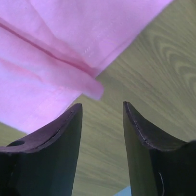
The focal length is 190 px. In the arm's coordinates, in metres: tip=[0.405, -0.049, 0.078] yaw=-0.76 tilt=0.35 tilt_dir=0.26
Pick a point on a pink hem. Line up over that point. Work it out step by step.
Pink hem: at (50, 37)
Where the gripper would land: (93, 73)
Offset right in the image ≈ -0.036 m
Offset up in the image ≈ 0.039 m
Image right, in the arm's axes = (cos(yaw), sin(yaw)) = (cos(-0.76), sin(-0.76)) = (0.725, -0.689)
Image up, in the arm's axes = (-sin(yaw), cos(yaw)) = (0.689, 0.725)
Move = offset right * image right + offset up * image up = -0.036 * (0.725, -0.689) + 0.039 * (0.689, 0.725) = (0.001, 0.053) m
Target = tip + move = (0.405, -0.049) + (0.001, 0.053) = (0.406, 0.004) m
Distance to move = sqrt(0.001^2 + 0.053^2) = 0.053 m
Lined up before the move (within 0.02 m)? 0.053 >= 0.02, so no
